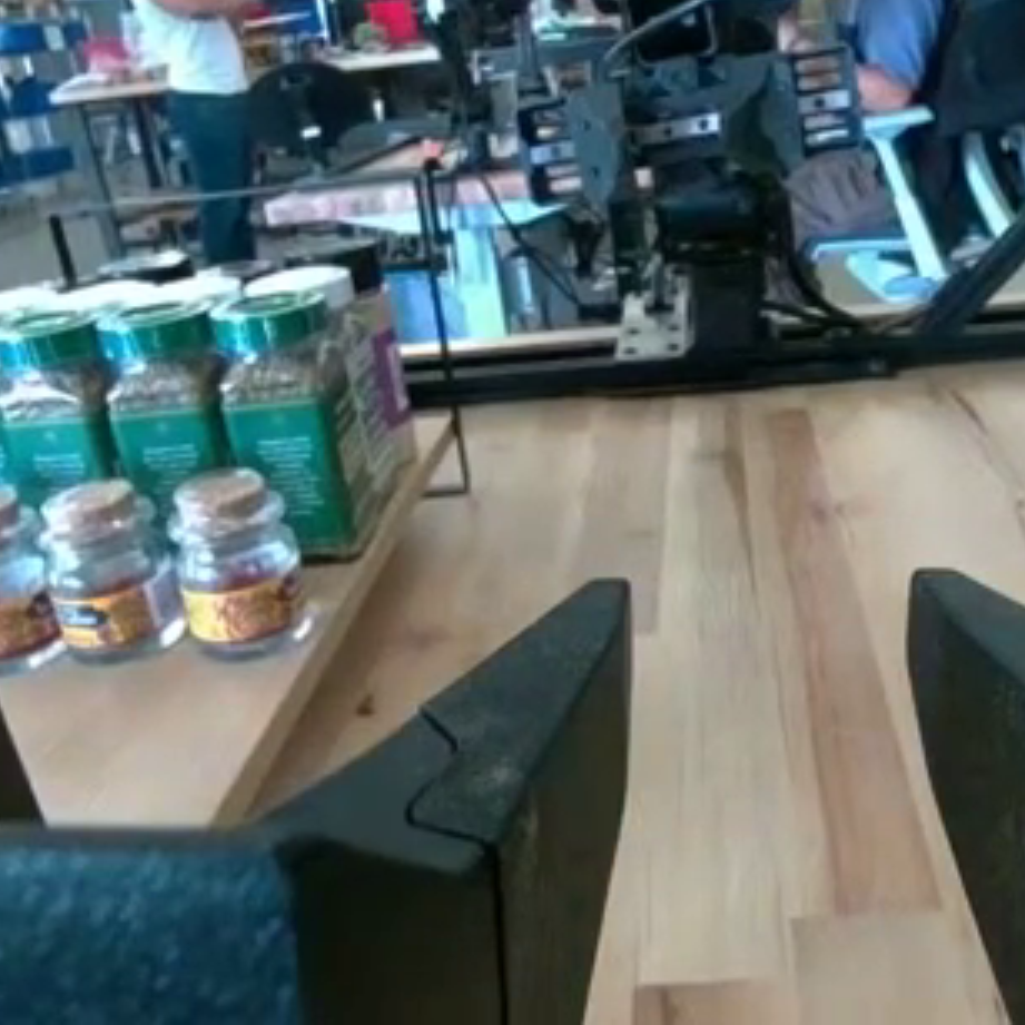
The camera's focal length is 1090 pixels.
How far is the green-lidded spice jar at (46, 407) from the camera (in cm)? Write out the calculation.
Actual size ≈ 3.9 cm
Opposite edges: (2, 413), (105, 400)
Size in pixels = sqrt((105 - 2)^2 + (413 - 400)^2) = 104 px
Distance = focal length * actual size / size in pixels = 1090 * 3.9 / 104 = 40.9 cm
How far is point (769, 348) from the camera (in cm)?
75.9
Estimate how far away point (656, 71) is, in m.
0.567
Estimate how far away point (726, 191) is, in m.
0.703
